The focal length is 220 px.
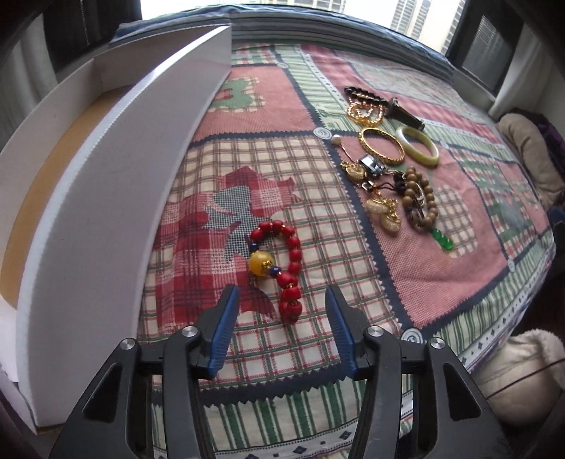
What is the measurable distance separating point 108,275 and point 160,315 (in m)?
0.052

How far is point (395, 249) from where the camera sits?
0.176 m

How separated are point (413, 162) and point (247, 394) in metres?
0.308

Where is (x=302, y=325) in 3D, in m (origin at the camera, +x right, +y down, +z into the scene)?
(0.015, 0.062, 0.138)

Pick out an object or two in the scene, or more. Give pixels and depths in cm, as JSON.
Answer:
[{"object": "pearl pin", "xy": [335, 141], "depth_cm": 23.1}, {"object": "green jade pendant", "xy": [442, 240], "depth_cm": 18.6}, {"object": "large amber bead", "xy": [258, 263], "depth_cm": 14.7}, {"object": "open cardboard box", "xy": [117, 169], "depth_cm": 9.5}, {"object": "small silver square charm", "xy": [371, 165], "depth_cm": 21.1}, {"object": "dark-strapped wristwatch", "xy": [405, 115], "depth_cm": 26.0}]

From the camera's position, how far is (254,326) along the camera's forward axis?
135 millimetres

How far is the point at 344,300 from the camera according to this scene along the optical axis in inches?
3.92

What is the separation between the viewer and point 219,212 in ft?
0.567

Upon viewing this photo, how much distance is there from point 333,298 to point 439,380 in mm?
66

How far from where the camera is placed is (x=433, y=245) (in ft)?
0.600

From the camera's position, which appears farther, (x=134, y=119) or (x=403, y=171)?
(x=403, y=171)

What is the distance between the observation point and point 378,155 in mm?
229

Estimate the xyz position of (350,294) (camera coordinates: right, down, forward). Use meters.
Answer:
(0.052, 0.045, 0.152)

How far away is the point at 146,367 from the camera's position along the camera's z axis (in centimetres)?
6.2

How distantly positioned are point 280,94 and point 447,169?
27.5 cm

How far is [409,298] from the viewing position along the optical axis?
0.154m

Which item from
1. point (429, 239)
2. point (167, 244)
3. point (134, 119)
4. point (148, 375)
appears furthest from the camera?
point (429, 239)

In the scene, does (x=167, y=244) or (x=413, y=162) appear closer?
(x=167, y=244)
